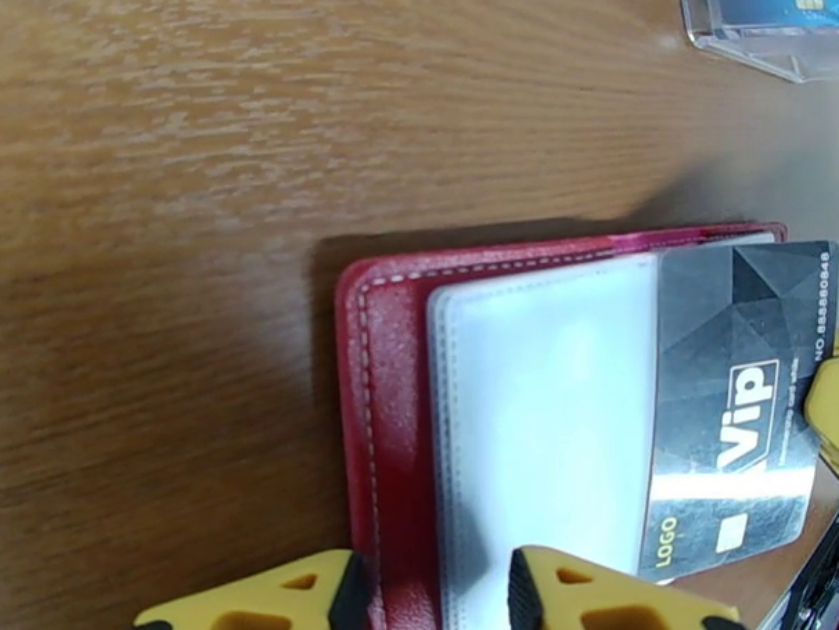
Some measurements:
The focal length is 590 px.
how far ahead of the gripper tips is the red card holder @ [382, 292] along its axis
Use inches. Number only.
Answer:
0.7
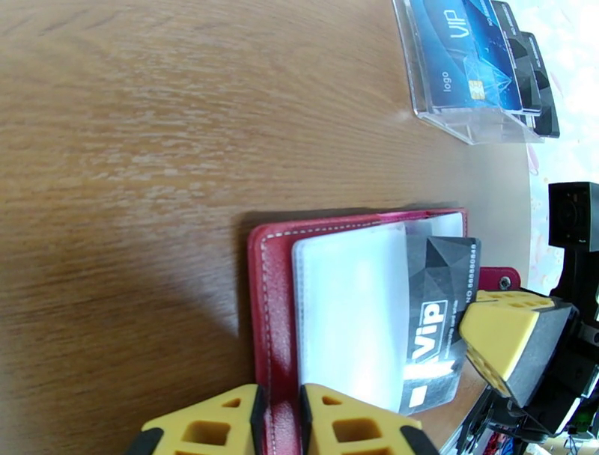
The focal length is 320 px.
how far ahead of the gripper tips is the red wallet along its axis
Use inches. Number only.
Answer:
0.8
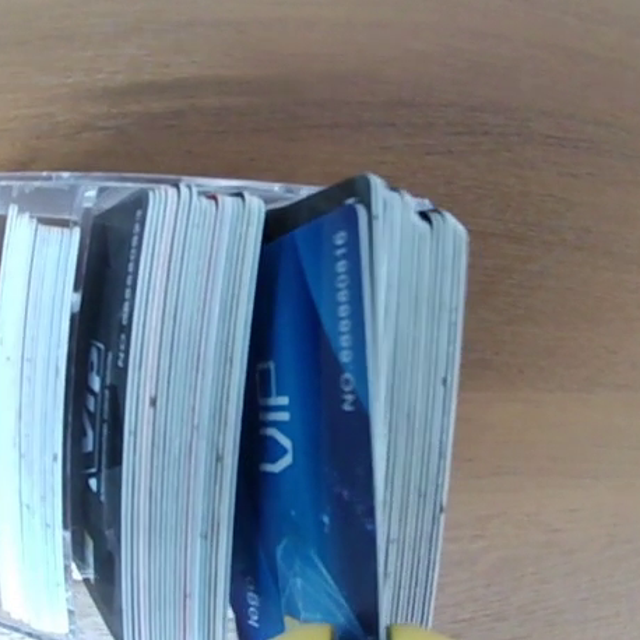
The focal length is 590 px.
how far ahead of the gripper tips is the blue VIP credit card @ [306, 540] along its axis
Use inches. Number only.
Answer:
0.2
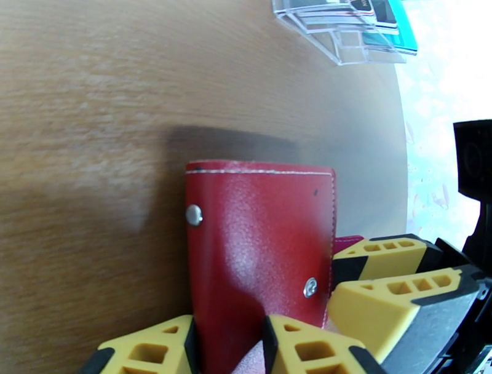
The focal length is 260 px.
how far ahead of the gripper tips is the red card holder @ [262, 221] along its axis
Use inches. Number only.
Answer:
0.4
